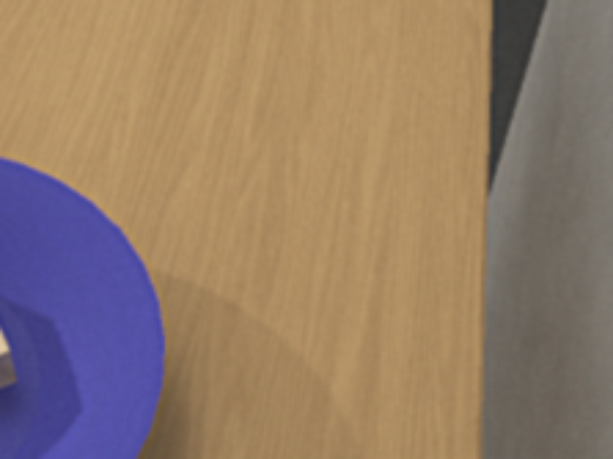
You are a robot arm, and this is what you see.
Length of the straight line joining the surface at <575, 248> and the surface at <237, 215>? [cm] Roughly 25.2cm in a straight line.
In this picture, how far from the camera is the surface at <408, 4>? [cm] That's 49.3cm.
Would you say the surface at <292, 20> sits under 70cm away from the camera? yes
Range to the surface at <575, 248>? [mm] It's about 581mm away.
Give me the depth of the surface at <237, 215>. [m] Looks like 0.394m.
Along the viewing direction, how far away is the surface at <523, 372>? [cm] Around 66.6cm.
